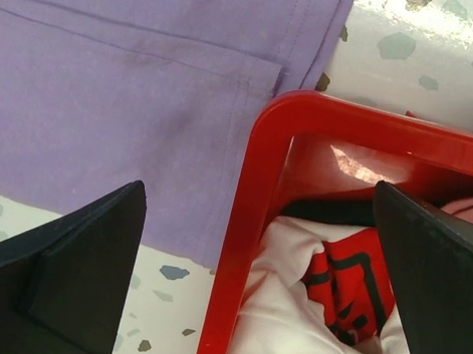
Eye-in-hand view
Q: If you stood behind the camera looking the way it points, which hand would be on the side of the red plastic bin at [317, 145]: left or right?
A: Right
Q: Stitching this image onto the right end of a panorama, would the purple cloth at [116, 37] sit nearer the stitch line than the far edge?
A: Yes
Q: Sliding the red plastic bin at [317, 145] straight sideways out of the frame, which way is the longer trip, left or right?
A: Left
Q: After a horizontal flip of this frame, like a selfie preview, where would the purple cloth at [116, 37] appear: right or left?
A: Right
